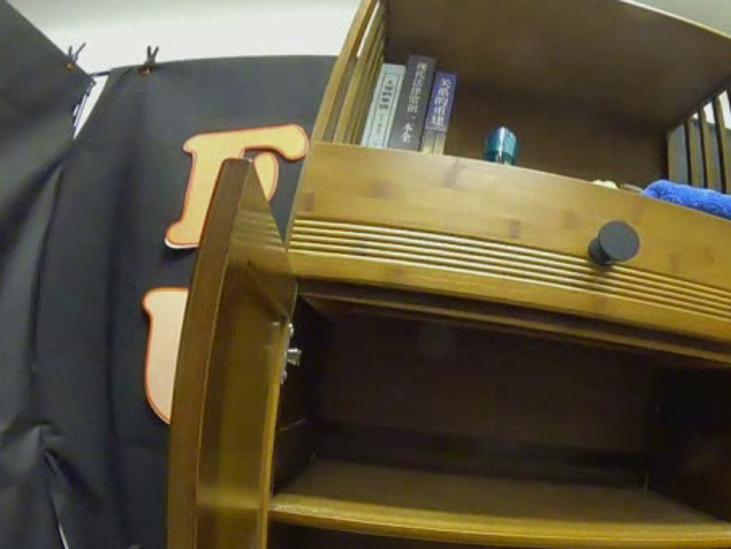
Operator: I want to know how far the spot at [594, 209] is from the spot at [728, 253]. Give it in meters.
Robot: Straight line: 0.154 m.
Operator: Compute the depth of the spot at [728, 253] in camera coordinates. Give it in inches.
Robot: That's 17.1 in.
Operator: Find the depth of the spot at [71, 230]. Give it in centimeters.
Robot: It's roughly 102.7 cm from the lens.
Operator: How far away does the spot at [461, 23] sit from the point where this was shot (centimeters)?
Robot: It's roughly 73.1 cm from the lens.
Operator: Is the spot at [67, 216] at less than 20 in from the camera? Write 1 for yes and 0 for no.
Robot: 0
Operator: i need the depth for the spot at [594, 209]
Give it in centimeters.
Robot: Estimated at 45.3 cm.
